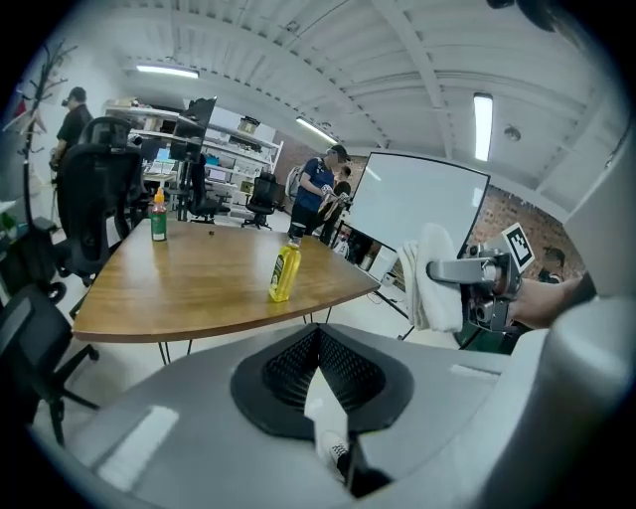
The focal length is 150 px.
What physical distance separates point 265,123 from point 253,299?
464.9cm

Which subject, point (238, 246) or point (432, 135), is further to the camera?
point (432, 135)

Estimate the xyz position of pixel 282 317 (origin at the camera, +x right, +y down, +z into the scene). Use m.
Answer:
(-0.087, 0.168, 0.356)

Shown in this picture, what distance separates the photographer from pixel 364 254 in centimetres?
324.2

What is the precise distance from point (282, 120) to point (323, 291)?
182.32 inches

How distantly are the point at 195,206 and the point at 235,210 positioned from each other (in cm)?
165.0

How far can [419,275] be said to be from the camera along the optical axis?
190mm

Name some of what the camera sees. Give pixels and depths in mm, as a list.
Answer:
- yellow bottle [283,270]: 362 mm

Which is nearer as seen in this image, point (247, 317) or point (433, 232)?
point (433, 232)

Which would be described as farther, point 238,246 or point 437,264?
point 238,246

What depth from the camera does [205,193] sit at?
5.495ft

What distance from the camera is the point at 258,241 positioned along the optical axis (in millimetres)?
685

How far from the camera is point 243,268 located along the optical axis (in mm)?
455

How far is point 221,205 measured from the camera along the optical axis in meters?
1.912

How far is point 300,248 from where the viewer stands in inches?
31.70

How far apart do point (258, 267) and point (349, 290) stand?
34.9 centimetres

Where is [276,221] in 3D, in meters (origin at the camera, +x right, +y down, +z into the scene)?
(-1.169, -0.870, 4.192)

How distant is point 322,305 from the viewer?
44.9 centimetres
